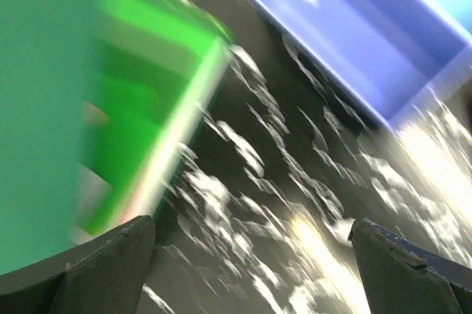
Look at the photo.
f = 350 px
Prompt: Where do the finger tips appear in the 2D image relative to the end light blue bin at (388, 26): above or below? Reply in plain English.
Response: The finger tips appear below the end light blue bin at (388, 26) in the 2D image.

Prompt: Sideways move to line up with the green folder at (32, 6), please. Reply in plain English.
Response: Roughly 0.127 meters left.

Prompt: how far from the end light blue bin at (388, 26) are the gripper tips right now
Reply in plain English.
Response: It measures 0.242 meters.

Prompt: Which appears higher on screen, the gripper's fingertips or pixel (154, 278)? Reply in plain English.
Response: In the picture, the gripper's fingertips appear higher than pixel (154, 278).

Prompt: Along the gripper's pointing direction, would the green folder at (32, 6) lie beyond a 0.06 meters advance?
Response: yes

